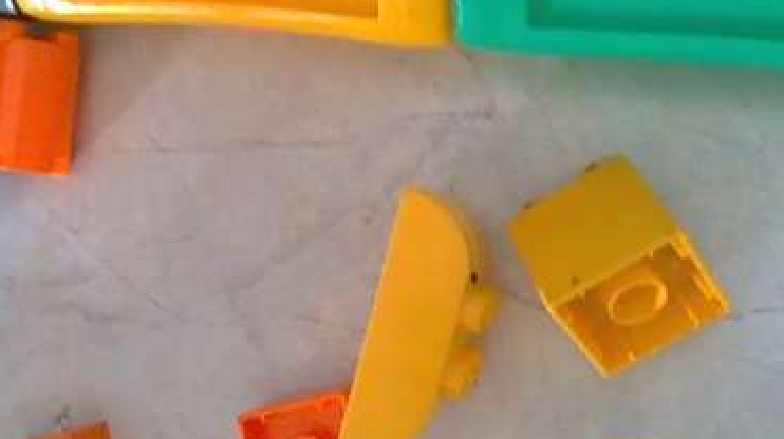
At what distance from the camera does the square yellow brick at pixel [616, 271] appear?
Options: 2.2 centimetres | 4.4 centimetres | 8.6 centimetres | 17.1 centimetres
17.1 centimetres

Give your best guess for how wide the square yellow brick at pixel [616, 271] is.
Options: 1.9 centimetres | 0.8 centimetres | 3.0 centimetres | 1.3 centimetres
3.0 centimetres

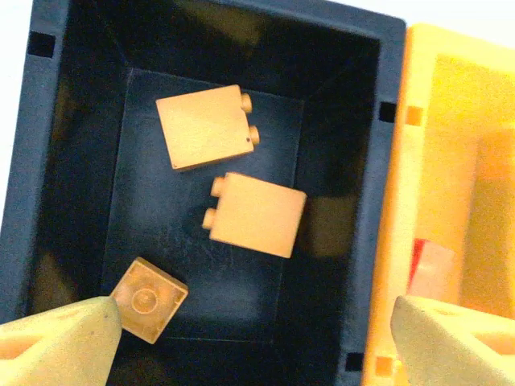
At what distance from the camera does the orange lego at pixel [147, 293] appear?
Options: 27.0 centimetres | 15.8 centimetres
15.8 centimetres

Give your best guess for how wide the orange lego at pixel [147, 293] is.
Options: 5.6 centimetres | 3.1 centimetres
3.1 centimetres

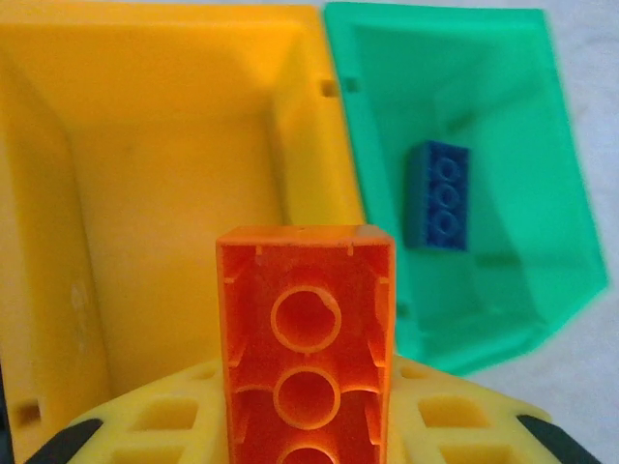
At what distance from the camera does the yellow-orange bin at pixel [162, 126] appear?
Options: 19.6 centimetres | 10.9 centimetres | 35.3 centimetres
19.6 centimetres

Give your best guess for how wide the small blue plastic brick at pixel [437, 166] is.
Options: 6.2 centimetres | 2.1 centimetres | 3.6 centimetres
3.6 centimetres

